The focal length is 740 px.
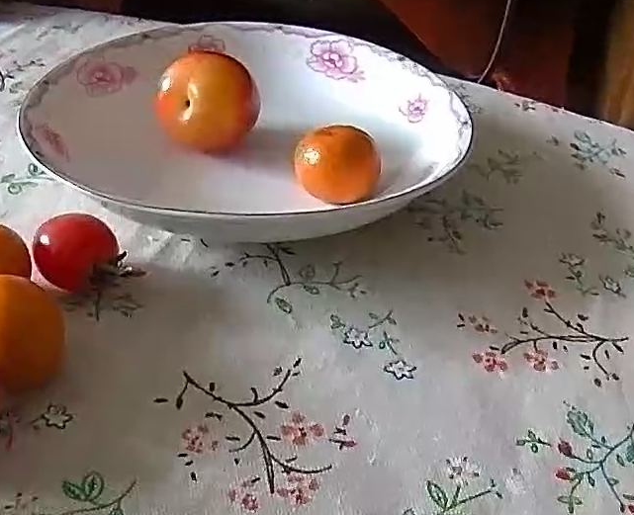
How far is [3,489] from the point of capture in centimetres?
17.9

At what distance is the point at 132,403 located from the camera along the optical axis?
0.209m

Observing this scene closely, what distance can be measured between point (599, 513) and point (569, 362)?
6.0 cm

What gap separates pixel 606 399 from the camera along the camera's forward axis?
0.741ft

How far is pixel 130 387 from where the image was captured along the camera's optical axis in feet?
0.701

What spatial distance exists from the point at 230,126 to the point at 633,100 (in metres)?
0.238

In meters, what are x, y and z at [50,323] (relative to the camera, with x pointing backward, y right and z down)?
(-0.203, -0.077, 0.018)

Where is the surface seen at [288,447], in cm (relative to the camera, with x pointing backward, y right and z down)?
(-20.1, -0.8, 5.3)

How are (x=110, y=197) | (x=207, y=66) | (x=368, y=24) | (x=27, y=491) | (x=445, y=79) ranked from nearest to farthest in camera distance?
(x=27, y=491), (x=110, y=197), (x=207, y=66), (x=445, y=79), (x=368, y=24)

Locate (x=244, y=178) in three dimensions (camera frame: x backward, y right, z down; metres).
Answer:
(-0.299, -0.028, -0.032)

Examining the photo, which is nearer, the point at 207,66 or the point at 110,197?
the point at 110,197

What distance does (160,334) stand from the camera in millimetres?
233

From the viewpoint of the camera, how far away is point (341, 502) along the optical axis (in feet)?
0.615

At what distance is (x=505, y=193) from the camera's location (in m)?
0.323

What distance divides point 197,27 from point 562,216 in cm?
20.0

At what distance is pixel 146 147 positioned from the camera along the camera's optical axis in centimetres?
31.4

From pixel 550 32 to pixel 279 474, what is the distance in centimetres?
48.1

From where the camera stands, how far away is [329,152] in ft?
0.909

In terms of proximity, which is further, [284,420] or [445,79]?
[445,79]

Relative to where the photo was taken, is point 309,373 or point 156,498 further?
point 309,373

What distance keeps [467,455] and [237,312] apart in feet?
0.290

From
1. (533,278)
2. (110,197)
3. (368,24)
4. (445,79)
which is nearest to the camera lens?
(110,197)

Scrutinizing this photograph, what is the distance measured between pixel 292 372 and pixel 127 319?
0.192 feet
